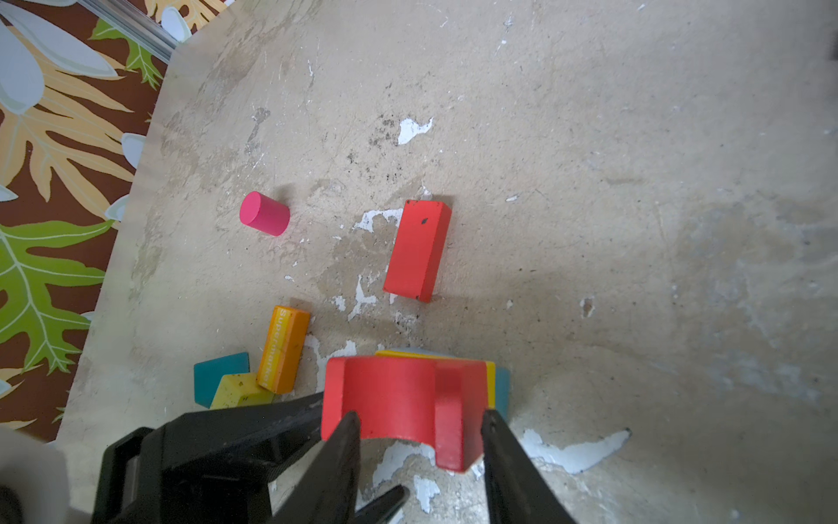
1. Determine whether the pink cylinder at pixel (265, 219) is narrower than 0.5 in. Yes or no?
No
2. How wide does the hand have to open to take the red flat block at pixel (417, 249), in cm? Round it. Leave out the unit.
3
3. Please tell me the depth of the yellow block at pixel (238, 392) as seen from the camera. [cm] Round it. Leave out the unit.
21
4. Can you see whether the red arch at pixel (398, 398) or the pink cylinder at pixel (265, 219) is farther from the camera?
pink cylinder
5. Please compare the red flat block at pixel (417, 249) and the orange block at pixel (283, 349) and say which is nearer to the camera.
red flat block
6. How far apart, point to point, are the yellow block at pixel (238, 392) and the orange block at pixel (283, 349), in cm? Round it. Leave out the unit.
4
